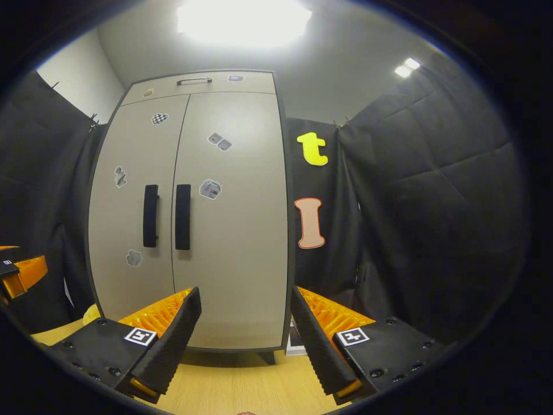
Prompt: depth of the spot at (227,124)
a) 49 mm
b) 198 mm
c) 399 mm
d) 98 mm
Response: c

Prompt: Give me the depth of the spot at (299,139).
a) 1081 mm
b) 769 mm
c) 2135 mm
d) 1519 mm
Response: a

Prompt: What's the depth to the spot at (271,132)?
a) 1650 mm
b) 209 mm
c) 416 mm
d) 828 mm
Response: c

